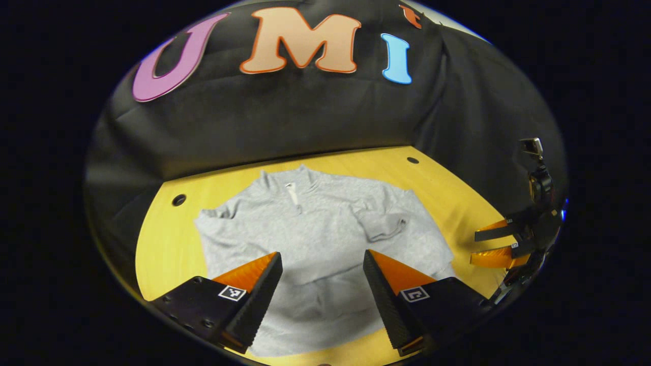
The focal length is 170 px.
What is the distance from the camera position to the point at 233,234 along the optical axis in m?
0.265

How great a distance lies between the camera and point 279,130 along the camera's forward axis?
16.64 inches

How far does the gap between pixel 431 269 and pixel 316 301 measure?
191 millimetres

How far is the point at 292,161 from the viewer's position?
0.517 meters

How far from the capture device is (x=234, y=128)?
362 millimetres

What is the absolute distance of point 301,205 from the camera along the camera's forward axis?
350 millimetres

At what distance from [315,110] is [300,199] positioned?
0.284 meters

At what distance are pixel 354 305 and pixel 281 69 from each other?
1.799 ft

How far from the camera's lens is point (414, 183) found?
435mm

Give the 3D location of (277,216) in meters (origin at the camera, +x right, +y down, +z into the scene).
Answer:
(-0.099, 0.069, 0.316)

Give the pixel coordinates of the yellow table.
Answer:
(168, 244)

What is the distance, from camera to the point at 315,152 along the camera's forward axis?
1.755 feet

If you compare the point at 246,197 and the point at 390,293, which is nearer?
the point at 390,293

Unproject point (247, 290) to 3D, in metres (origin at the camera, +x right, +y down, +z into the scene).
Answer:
(-0.046, 0.070, 0.070)

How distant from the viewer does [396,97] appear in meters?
0.459

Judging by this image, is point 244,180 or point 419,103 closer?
point 244,180

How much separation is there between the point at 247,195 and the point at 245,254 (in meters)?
0.158

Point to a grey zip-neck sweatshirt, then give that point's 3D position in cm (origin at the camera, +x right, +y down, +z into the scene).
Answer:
[315,223], at (-2.1, 8.3, 31.5)

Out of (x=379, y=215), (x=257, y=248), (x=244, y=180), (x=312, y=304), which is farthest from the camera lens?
(x=244, y=180)
